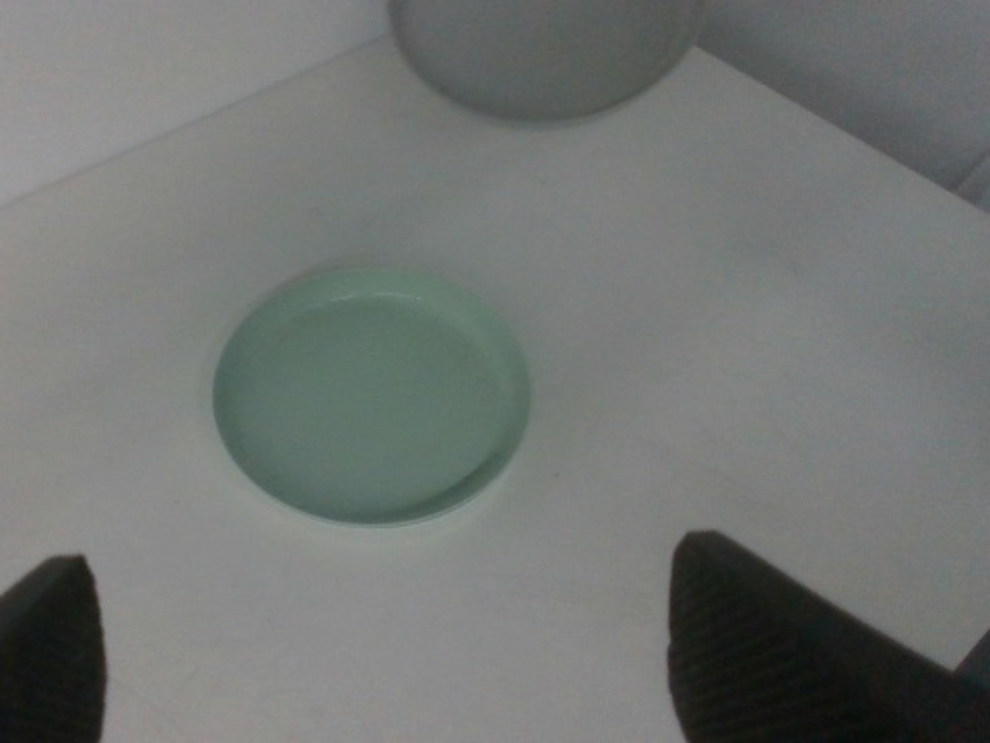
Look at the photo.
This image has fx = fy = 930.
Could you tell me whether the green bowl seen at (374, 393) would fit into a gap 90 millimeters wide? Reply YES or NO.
NO.

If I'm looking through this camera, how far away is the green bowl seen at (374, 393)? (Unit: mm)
~570 millimeters.

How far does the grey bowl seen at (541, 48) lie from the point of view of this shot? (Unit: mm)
~797 millimeters.

